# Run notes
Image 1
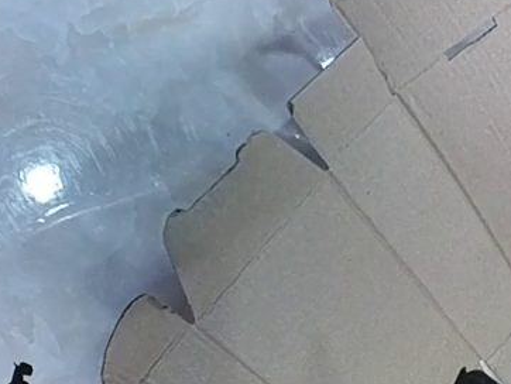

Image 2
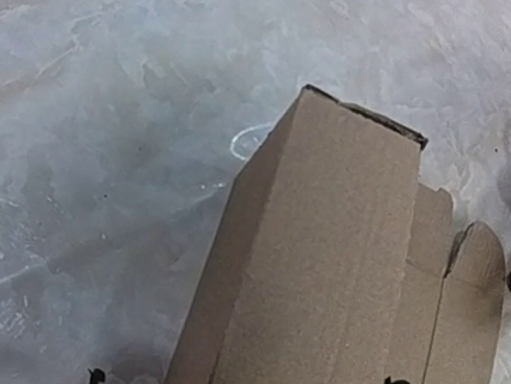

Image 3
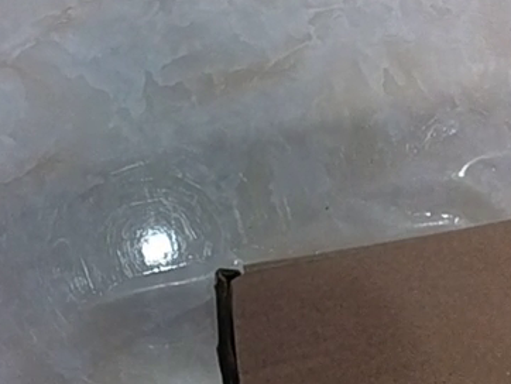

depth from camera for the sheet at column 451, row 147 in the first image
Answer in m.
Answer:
0.235 m
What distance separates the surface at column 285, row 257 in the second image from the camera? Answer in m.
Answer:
0.143 m
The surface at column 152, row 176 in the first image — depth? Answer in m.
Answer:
0.235 m
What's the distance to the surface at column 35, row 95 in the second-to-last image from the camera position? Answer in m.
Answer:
0.220 m
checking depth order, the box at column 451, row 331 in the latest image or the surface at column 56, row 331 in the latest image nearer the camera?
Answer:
the box at column 451, row 331 in the latest image
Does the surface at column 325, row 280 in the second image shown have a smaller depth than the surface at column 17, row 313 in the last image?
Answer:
yes
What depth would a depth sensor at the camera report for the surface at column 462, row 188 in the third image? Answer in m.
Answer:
0.215 m
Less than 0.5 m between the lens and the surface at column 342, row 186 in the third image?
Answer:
yes
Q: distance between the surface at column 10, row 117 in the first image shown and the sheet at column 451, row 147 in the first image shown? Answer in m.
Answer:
0.216 m
